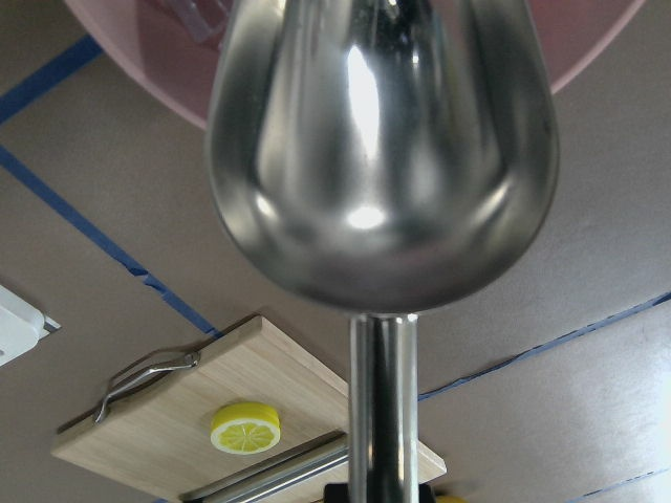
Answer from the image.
At what distance from the camera does the spot at column 640, row 75 appear in cm? Return JSON.

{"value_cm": 28.1}

What's the camera's distance to the spot at column 546, row 191 in cm? Return JSON.

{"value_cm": 9.4}

What distance separates the spot at column 116, row 352 from the camera in cm? Return JSON.

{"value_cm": 37.5}

quick q: the spot at column 158, row 31 farther from cam than the spot at column 611, row 462? Return JSON.

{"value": false}

How far away from the viewer does the spot at column 256, row 397 sit in cm? Return JSON.

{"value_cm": 40.7}

At what distance from the camera does the spot at column 63, row 321 appear in cm? Return JSON.

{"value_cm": 34.7}

Between the spot at column 63, row 321 and the spot at column 116, row 352, what's the distance in cm? Return JSON.

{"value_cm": 4.8}

